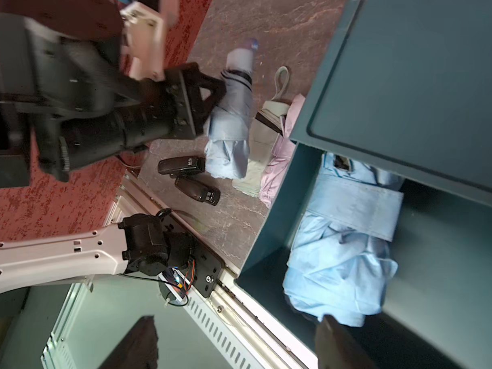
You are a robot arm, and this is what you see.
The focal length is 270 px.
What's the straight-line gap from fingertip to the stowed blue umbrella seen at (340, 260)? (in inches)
5
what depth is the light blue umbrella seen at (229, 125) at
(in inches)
13
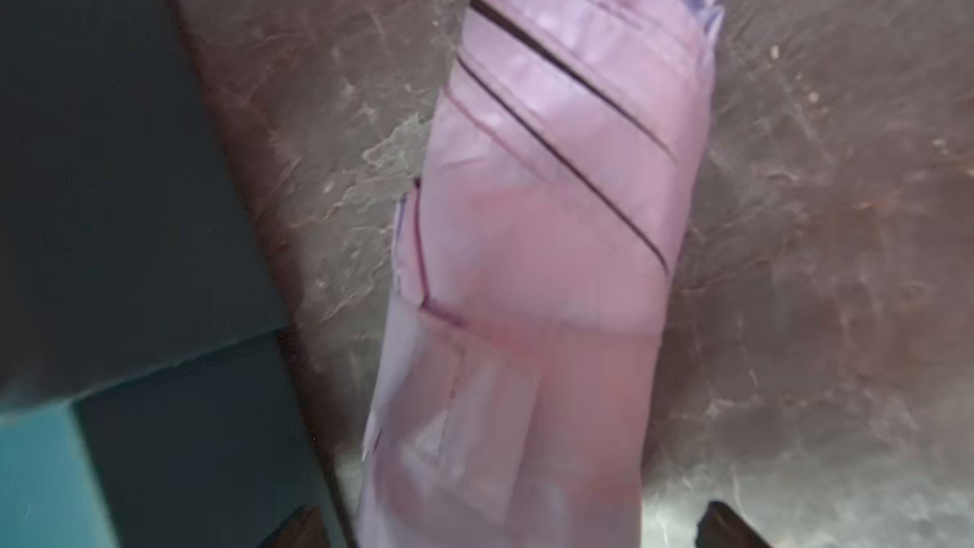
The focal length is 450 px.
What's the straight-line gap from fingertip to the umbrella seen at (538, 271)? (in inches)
2
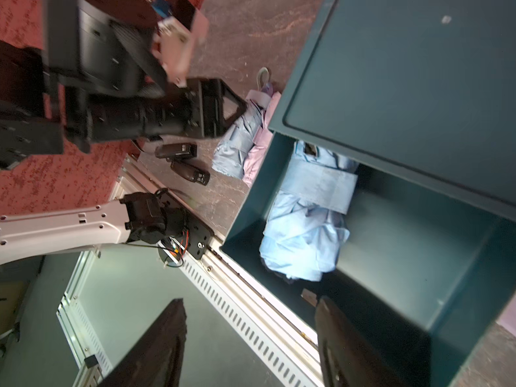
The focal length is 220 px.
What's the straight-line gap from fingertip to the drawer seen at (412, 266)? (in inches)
7
